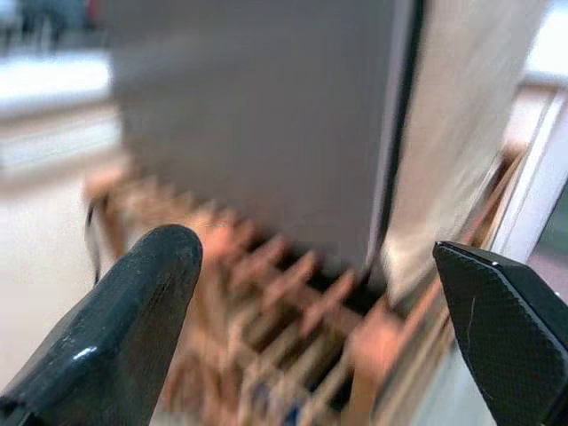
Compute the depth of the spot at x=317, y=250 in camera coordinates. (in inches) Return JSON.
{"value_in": 15.0}
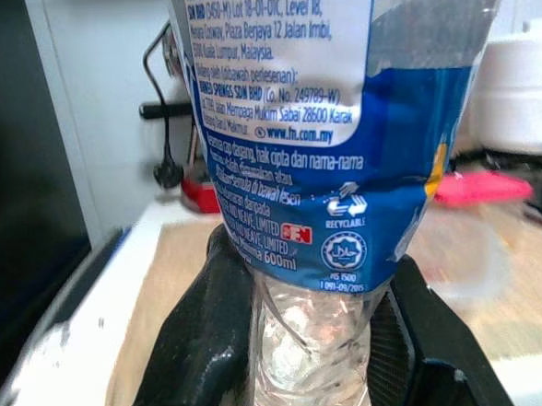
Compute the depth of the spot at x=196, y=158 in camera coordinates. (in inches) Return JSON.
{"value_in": 23.6}
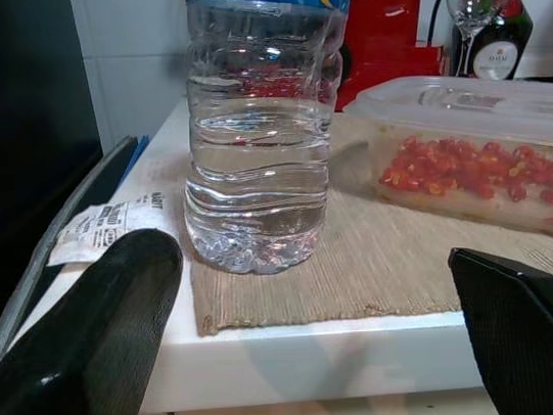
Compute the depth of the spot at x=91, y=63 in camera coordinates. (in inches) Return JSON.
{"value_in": 24.0}
